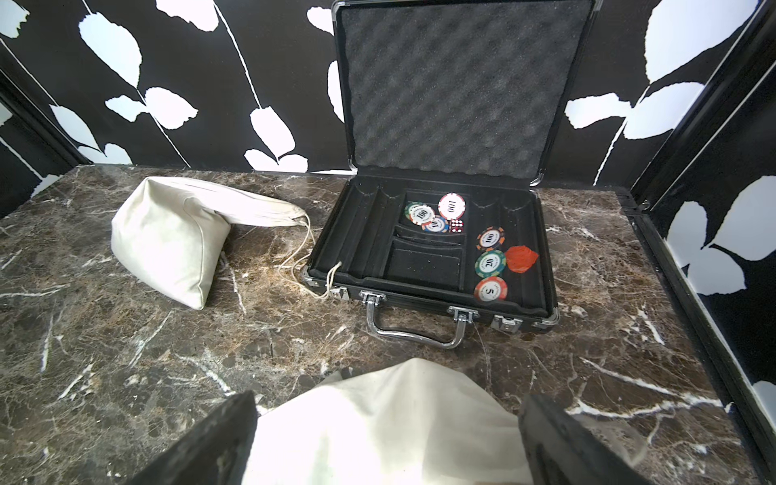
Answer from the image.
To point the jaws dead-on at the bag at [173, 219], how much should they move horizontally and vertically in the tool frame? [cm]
left 26.0 cm, then down 3.0 cm
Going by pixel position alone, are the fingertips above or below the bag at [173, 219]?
below
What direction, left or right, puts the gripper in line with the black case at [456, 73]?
right
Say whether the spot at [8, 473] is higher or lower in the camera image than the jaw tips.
lower
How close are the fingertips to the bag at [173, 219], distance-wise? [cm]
36.0 cm
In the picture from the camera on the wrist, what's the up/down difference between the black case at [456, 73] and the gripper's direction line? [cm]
up 12.1 cm
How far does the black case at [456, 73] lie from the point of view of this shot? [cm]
35.4 cm
